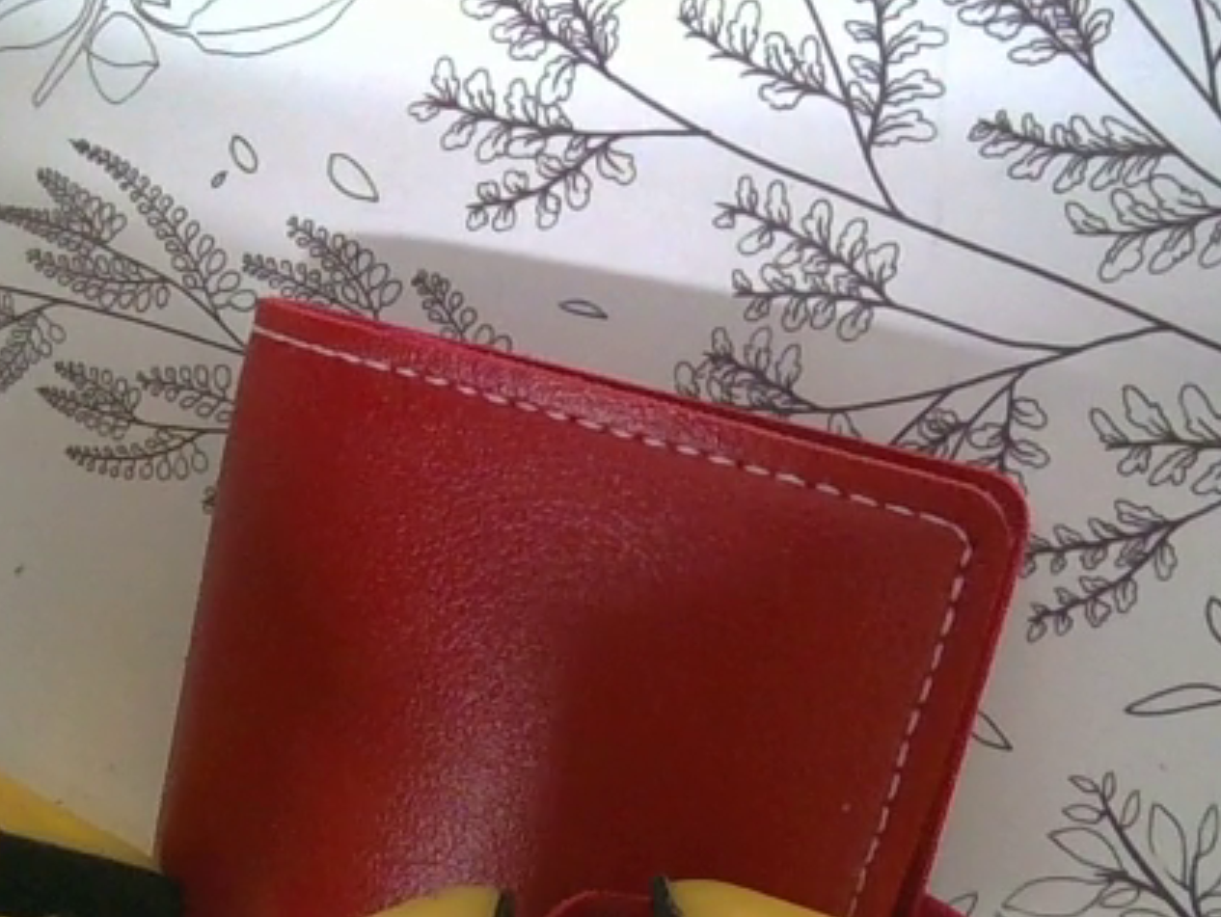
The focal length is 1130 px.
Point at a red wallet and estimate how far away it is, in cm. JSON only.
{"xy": [565, 637], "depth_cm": 9.8}
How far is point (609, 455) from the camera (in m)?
0.096
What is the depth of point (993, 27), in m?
0.107
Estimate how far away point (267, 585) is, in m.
0.110
